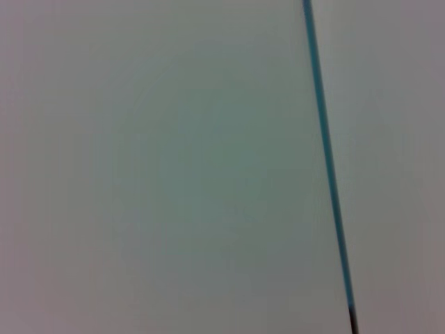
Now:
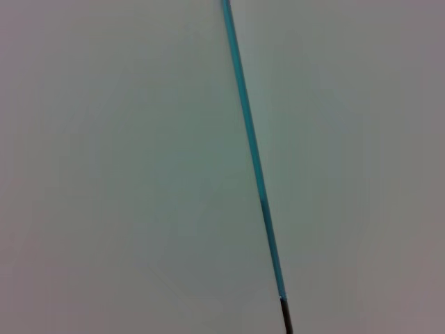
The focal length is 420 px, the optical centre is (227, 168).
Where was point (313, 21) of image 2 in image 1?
[257, 17]
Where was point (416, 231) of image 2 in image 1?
[357, 235]
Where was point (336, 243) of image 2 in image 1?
[277, 247]
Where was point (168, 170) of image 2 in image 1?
[102, 167]
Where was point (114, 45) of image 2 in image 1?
[44, 32]
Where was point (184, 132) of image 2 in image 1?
[120, 127]
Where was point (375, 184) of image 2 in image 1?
[316, 187]
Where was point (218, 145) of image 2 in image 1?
[156, 142]
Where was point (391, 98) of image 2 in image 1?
[334, 100]
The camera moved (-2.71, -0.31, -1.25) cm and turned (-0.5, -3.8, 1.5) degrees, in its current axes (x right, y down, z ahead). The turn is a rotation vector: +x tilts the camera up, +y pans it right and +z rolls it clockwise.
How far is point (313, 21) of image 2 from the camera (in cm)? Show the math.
In image 1: (257, 17)
Lens distortion: small
Corrected for the turn = (257, 17) rotated by (0.5, 3.8, -1.5) degrees = (281, 11)
Disparity in x = 281 − 313 = -32 px
Pixels from centre = 281 − 227 = 54 px
Depth = (focal length × move right − pixels from centre × move ahead) / disparity = (420 × (-2.71) − 54 × (-1.25)) / (-32) = (-1138.2 − (-67.5)) / (-32) = -1070.7 / (-32) = 33.5 cm
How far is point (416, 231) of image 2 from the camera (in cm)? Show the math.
In image 1: (357, 235)
Lens distortion: small
Corrected for the turn = (357, 235) rotated by (0.5, 3.8, -1.5) degrees = (390, 229)
Disparity in x = 390 − 416 = -26 px
Pixels from centre = 390 − 227 = 163 px
Depth = (focal length × move right − pixels from centre × move ahead) / disparity = (420 × (-2.71) − 163 × (-1.25)) / (-26) = (-1138.2 − (-203.75)) / (-26) = -934.45 / (-26) = 35.9 cm
